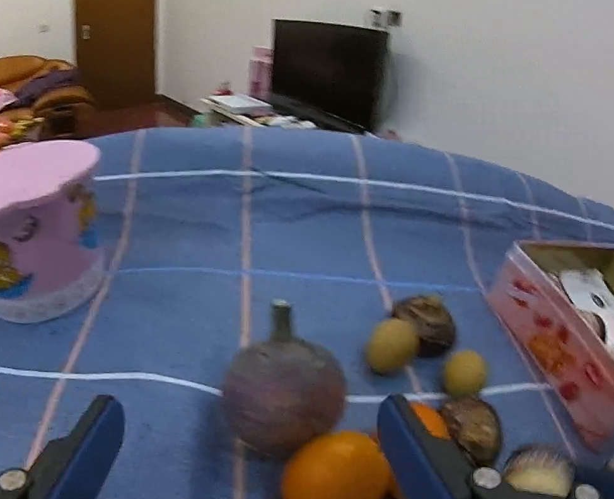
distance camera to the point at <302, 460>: 116 millimeters
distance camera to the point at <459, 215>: 309 millimeters
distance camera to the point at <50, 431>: 123 millimeters
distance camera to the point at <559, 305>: 203 millimeters
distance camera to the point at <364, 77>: 1497 millimeters
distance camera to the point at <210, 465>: 131 millimeters
